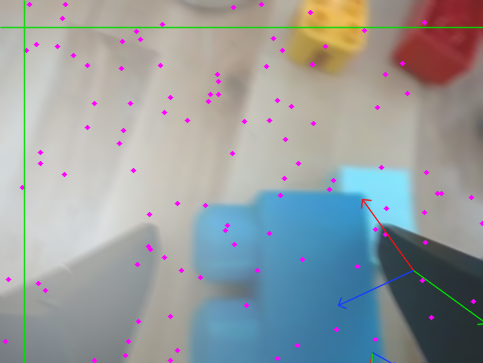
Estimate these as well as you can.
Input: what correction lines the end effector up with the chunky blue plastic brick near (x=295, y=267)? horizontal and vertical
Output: 0.7 centimetres to the right, then 0.5 centimetres down.
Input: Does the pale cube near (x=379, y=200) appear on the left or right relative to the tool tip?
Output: Right.
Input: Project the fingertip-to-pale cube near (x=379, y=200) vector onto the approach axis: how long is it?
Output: 2.6 centimetres.
